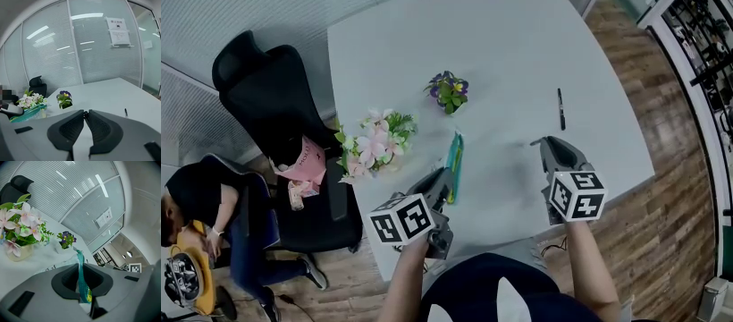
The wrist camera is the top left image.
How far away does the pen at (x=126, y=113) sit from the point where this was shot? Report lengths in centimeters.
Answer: About 23.5 cm from the camera.
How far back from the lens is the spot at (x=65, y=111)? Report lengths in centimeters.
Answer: Looks like 32.6 cm.
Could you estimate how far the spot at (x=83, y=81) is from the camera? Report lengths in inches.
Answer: It's about 35.6 in away.
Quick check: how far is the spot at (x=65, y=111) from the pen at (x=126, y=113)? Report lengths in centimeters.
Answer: About 34.5 cm, straight-line.
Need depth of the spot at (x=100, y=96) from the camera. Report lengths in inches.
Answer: Roughly 18.2 in from the viewpoint.
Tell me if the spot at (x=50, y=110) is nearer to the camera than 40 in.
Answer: yes
